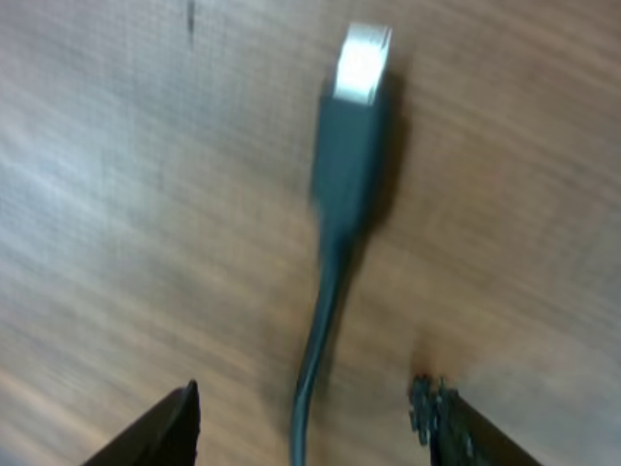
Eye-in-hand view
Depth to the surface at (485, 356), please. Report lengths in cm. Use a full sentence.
The range from the camera to the surface at (485, 356) is 9.4 cm.
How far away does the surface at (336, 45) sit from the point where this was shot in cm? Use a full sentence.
The distance between the lens and the surface at (336, 45) is 8.1 cm.
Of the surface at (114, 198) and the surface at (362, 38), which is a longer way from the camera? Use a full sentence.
Measured from the camera, the farther of the surface at (114, 198) and the surface at (362, 38) is the surface at (114, 198).
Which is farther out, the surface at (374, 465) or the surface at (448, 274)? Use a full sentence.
Out of the surface at (374, 465) and the surface at (448, 274), the one further from the camera is the surface at (374, 465).
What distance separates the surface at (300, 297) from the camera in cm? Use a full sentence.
In camera coordinates, the surface at (300, 297) has a depth of 10.1 cm.
